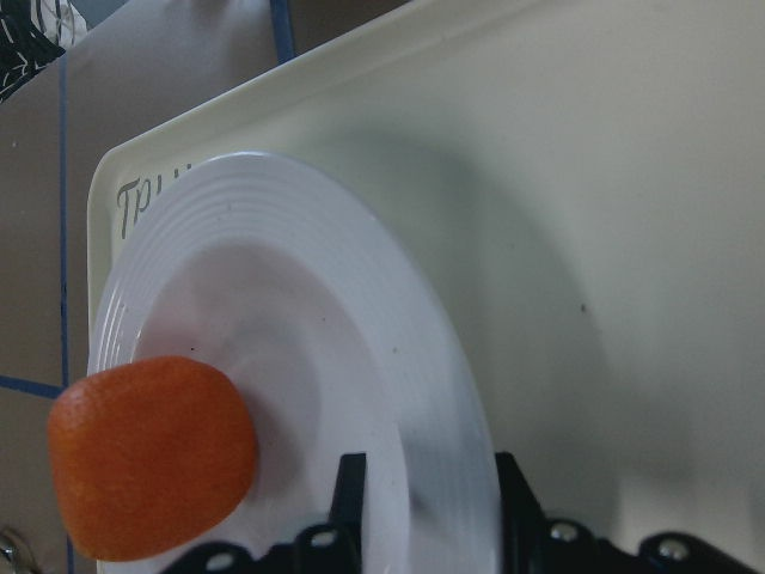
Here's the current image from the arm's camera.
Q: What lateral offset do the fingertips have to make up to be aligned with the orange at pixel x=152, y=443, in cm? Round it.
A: 9 centimetres to the left, more or less.
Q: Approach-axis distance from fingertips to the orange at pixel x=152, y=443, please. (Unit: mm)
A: 19 millimetres.
